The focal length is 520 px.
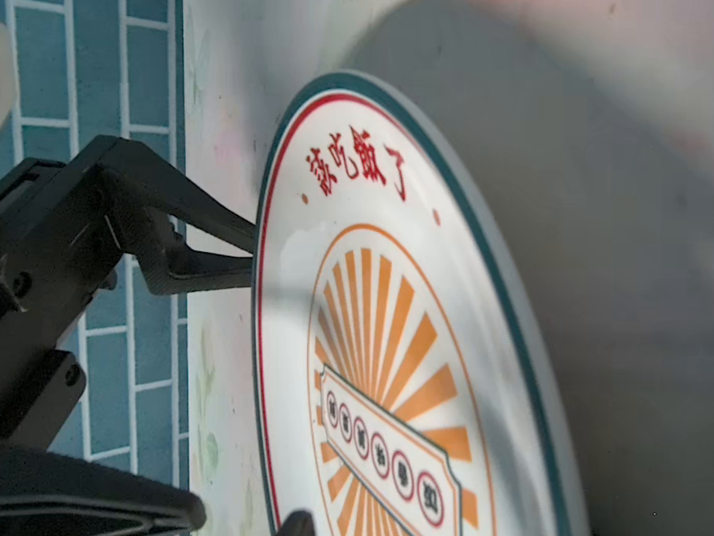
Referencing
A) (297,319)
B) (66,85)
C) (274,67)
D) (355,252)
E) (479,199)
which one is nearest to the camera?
(479,199)

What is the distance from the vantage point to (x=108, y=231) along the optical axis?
211 mm

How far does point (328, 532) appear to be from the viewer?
16.8cm

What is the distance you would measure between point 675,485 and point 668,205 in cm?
3.9

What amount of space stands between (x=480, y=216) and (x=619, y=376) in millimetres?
39

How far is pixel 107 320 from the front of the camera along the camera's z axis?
559 mm

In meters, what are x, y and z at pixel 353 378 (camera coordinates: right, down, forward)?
(0.000, 0.028, 0.147)

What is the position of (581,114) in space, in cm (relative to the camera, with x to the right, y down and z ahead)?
(3.8, -2.4, 8.3)

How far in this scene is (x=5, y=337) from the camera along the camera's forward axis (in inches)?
6.73

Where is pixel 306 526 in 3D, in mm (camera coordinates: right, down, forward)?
(-8, 42, 96)

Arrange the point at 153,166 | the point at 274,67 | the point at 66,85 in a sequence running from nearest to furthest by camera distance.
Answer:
the point at 153,166
the point at 274,67
the point at 66,85

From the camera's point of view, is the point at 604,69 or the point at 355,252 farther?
the point at 355,252

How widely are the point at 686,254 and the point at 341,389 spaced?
0.105 meters

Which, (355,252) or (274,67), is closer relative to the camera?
(355,252)

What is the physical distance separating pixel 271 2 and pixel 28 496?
193 millimetres

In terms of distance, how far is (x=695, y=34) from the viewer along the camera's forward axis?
0.064 metres

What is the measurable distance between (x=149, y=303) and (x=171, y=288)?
369mm

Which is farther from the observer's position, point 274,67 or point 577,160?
point 274,67

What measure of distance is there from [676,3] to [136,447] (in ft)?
2.085

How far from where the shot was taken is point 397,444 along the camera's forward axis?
0.128 metres

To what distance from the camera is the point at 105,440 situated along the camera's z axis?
23.09 inches

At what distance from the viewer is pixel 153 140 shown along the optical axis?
0.533 meters

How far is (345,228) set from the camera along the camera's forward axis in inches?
5.47
